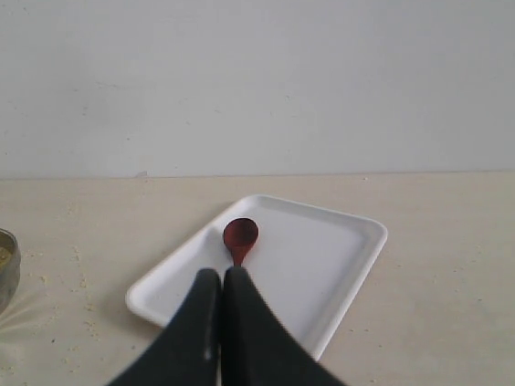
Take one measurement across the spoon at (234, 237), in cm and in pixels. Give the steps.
Real size ≈ 4.1 cm
Opposite edges: (223, 230), (251, 248)
Apparent size = √((251 − 223)² + (248 − 230)²) = 33 px
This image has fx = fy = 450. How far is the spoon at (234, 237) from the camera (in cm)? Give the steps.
Distance from the camera = focal length × real size / apparent size = 450 × 4.1 / 33 = 55.9 cm
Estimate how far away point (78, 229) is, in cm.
59.3
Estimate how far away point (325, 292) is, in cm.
44.7
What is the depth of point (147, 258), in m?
0.52
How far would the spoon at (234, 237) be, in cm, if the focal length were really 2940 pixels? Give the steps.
Distance from the camera = focal length × real size / apparent size = 2940 × 4.1 / 33 = 365.3 cm
